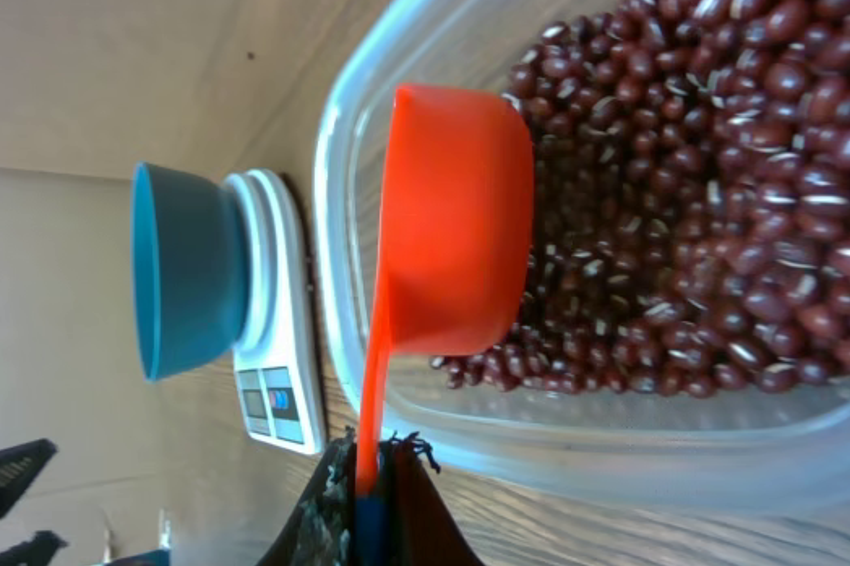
1. Can you tell how far the blue bowl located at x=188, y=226 is from the camera? (Unit: inches)
Looks like 13.6 inches.
2. Can you tell how far the white scale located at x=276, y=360 is from the camera? (Unit: inches)
Looks like 15.1 inches.
3. Relative to the TCP, is the white scale off to the right? True or false?
false
4. How much lateral travel brings the tool tip in line with the blue bowl? (Unit: inches)
Roughly 5.2 inches to the left.
